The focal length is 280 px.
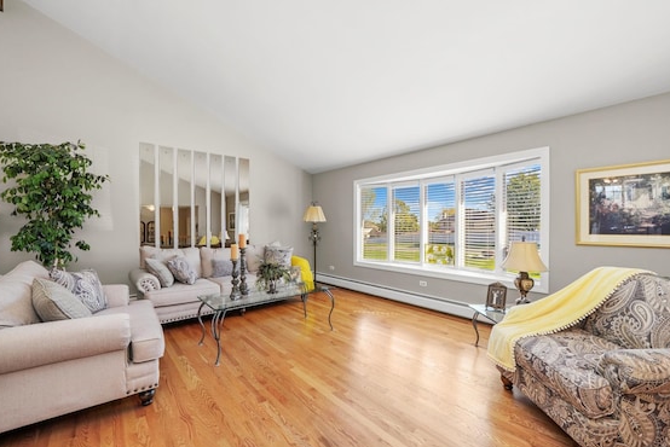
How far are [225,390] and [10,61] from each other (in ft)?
15.6

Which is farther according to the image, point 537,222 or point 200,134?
point 200,134

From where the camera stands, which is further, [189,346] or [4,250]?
[4,250]

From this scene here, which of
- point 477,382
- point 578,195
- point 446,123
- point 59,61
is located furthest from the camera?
point 59,61

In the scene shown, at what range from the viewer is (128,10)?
3.29 m

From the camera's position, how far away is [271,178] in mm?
5659

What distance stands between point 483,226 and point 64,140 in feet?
18.5

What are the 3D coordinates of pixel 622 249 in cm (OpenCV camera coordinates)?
(264, 24, 244)

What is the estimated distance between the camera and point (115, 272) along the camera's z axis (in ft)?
14.0

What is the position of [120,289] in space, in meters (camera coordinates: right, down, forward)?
(-2.15, 0.66, 3.03)

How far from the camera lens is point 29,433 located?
5.96 ft

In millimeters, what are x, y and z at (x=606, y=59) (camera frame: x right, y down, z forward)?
(2125, -1279, 2061)

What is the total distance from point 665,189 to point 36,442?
15.5 ft

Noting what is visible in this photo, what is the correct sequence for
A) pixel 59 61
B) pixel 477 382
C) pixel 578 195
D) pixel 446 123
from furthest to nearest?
pixel 59 61, pixel 446 123, pixel 578 195, pixel 477 382

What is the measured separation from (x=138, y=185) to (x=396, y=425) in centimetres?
459

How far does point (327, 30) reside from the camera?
104 inches

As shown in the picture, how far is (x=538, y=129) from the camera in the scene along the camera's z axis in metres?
2.94

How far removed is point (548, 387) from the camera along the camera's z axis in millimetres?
1584

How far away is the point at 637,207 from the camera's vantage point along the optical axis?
234cm

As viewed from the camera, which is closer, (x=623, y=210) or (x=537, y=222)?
(x=623, y=210)

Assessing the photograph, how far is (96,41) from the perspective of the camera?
4.08 metres

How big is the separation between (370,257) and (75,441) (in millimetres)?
4165

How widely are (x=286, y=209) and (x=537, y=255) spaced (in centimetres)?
449
